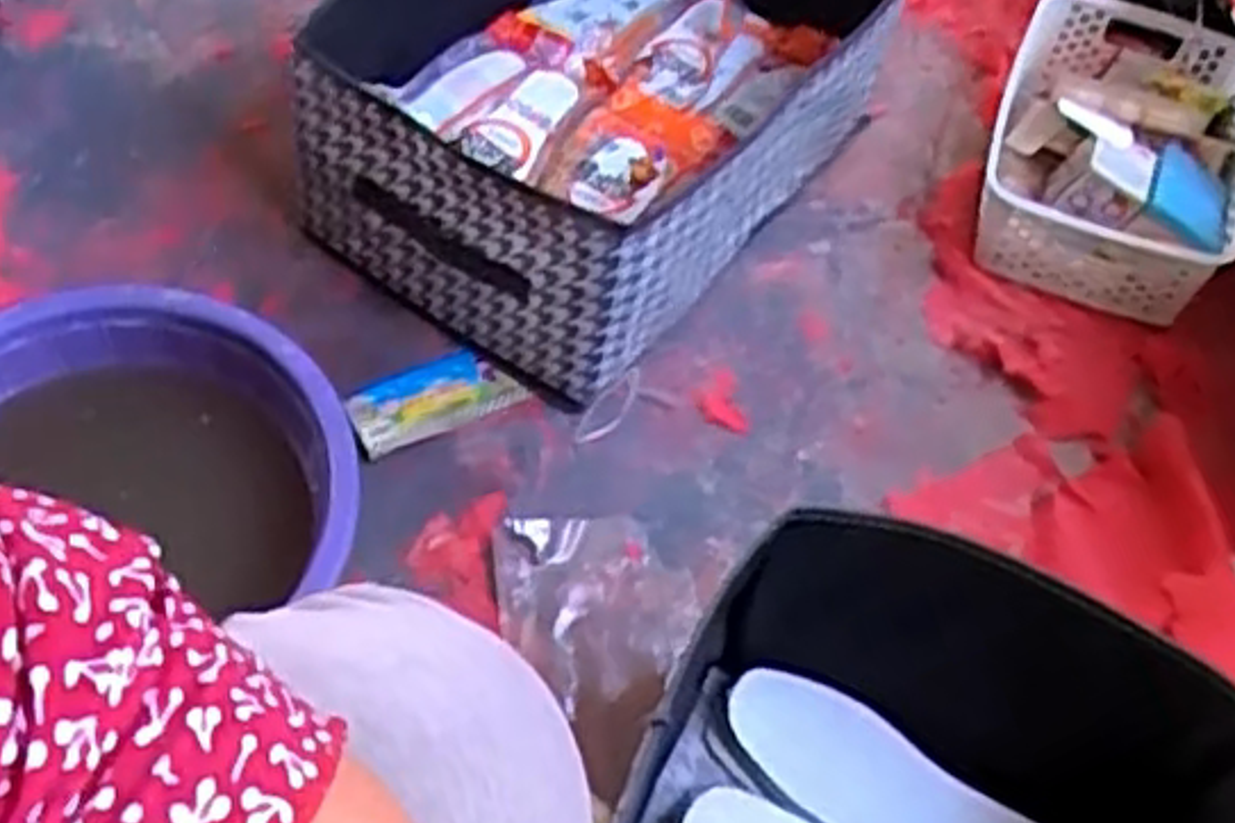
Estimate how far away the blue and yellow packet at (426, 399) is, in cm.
94.0
